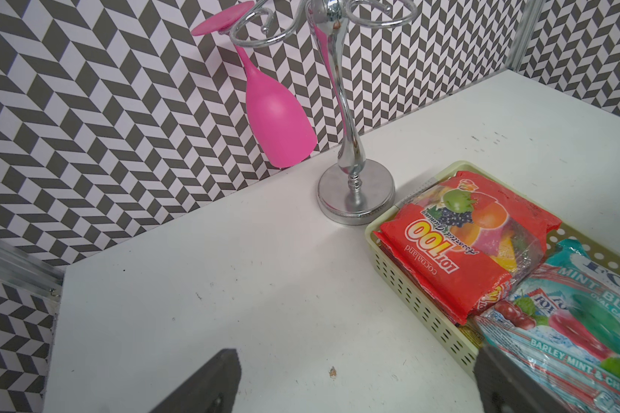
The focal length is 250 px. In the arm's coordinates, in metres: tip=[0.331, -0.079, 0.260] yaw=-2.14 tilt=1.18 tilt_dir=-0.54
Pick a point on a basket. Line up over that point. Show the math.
Basket: at (461, 339)
Spot straight below the gripper: (366, 412)
Gap right in the picture: about 0.103 m
Gap up in the picture: about 0.050 m
Picture right, in the arm's axes = (cos(yaw), sin(yaw)) = (cos(-2.14), sin(-2.14)) = (-0.539, -0.842)
Picture up, in the arm's axes = (-sin(yaw), cos(yaw)) = (0.842, -0.539)
Move = gap right * picture right + gap up * picture up = 0.103 * (-0.539, -0.842) + 0.050 * (0.842, -0.539) = (-0.013, -0.114) m
Goal = tip + move = (0.331, -0.079) + (-0.013, -0.114) = (0.318, -0.193) m
Distance to move = sqrt((-0.013)^2 + (-0.114)^2) = 0.115 m
Lined up to begin with (within 0.02 m)? 0.115 >= 0.02, so no
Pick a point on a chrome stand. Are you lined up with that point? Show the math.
Chrome stand: at (357, 189)
Spot straight below the gripper: (366, 412)
Gap right in the picture: about 0.004 m
Gap up in the picture: about 0.303 m
Picture right, in the arm's axes = (cos(yaw), sin(yaw)) = (cos(-2.14), sin(-2.14)) = (-0.539, -0.842)
Picture up, in the arm's axes = (-sin(yaw), cos(yaw)) = (0.842, -0.539)
Move = gap right * picture right + gap up * picture up = 0.004 * (-0.539, -0.842) + 0.303 * (0.842, -0.539) = (0.253, -0.167) m
Goal = tip + move = (0.331, -0.079) + (0.253, -0.167) = (0.584, -0.246) m
Distance to move = sqrt(0.253^2 + (-0.167)^2) = 0.303 m
Lined up (within 0.02 m)? 0.303 >= 0.02, so no
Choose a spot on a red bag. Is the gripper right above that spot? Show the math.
Red bag: at (466, 240)
Spot straight below the gripper: (366, 412)
Gap right in the picture: about 0.122 m
Gap up in the picture: about 0.135 m
Picture right, in the arm's axes = (cos(yaw), sin(yaw)) = (cos(-2.14), sin(-2.14)) = (-0.539, -0.842)
Picture up, in the arm's axes = (-sin(yaw), cos(yaw)) = (0.842, -0.539)
Move = gap right * picture right + gap up * picture up = 0.122 * (-0.539, -0.842) + 0.135 * (0.842, -0.539) = (0.048, -0.175) m
Goal = tip + move = (0.331, -0.079) + (0.048, -0.175) = (0.379, -0.254) m
Distance to move = sqrt(0.048^2 + (-0.175)^2) = 0.181 m
Lined up (within 0.02 m)? 0.181 >= 0.02, so no
